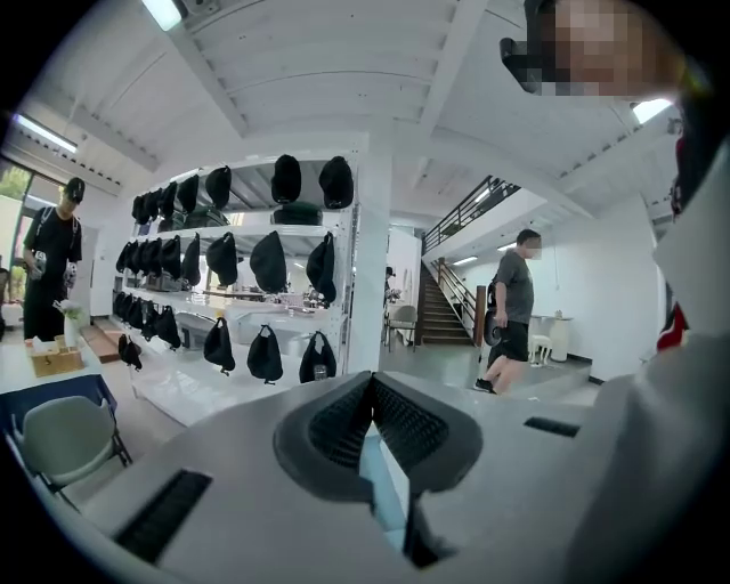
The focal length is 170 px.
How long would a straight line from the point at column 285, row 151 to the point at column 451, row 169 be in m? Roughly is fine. 4.6
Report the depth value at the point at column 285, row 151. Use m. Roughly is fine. 1.4
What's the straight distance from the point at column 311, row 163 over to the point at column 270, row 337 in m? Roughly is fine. 0.9
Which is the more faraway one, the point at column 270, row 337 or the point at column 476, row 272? point at column 476, row 272
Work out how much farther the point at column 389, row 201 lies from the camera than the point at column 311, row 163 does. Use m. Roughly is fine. 0.5
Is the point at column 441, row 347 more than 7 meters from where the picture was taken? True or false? false
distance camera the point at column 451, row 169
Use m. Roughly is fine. 4.0
